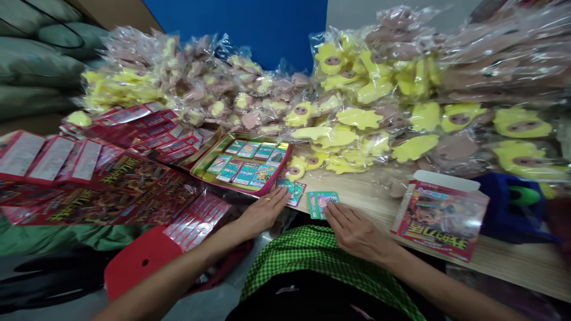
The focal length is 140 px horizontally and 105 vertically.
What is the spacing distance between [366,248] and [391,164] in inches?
10.94

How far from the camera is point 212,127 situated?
0.561 metres

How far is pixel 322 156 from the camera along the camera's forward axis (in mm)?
413

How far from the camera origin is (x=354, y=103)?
1.213 ft

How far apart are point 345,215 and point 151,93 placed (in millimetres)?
911

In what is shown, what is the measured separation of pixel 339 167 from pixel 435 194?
0.194m

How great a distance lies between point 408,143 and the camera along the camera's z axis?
0.348 meters

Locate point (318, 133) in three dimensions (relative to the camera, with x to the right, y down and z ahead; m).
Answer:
(0.097, -0.094, 0.362)

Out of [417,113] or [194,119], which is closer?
[417,113]

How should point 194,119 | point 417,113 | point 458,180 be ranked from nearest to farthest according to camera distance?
point 458,180
point 417,113
point 194,119

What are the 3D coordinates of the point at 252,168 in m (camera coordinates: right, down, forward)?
(-0.090, 0.032, 0.441)

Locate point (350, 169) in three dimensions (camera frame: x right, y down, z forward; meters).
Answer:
(0.191, 0.032, 0.383)

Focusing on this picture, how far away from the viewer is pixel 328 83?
0.382m

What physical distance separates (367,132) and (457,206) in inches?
10.43

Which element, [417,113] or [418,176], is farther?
[417,113]

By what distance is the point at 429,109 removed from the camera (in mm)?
354

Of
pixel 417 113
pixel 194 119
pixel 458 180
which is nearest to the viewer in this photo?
pixel 458 180

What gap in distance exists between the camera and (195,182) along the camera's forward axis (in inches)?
20.21

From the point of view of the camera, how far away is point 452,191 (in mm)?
277

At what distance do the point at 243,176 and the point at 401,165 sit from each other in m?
0.446

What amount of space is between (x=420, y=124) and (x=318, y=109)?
0.263m

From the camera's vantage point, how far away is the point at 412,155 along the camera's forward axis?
1.107ft

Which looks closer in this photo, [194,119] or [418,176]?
[418,176]
